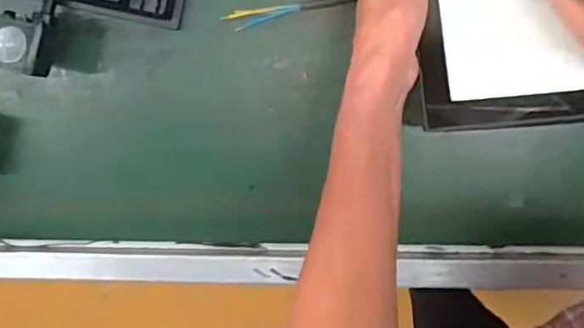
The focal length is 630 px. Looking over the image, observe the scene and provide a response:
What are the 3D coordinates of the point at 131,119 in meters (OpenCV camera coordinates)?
(-0.121, -0.036, 0.479)

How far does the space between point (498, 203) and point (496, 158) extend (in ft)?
0.106

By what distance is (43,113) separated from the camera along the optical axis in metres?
0.481

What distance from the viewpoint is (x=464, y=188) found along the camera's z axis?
0.452 meters

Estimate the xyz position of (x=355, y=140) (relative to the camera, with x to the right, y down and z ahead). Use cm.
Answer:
(3.4, -1.4, 33.6)

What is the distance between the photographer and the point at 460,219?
45.6 cm

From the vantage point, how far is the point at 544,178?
45.2cm

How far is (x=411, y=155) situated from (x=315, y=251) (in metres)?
0.147

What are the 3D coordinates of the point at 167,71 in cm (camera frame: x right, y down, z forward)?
(-9.3, -7.0, 46.8)

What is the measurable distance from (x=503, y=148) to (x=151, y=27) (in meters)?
0.269

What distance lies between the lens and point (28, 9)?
451 millimetres

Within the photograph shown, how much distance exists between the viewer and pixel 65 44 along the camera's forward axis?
46.7cm

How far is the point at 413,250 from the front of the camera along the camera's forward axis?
1.560ft

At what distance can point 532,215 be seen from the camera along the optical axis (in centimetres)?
45.8

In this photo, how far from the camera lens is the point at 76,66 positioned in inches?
18.63

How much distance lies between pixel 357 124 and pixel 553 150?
0.617ft
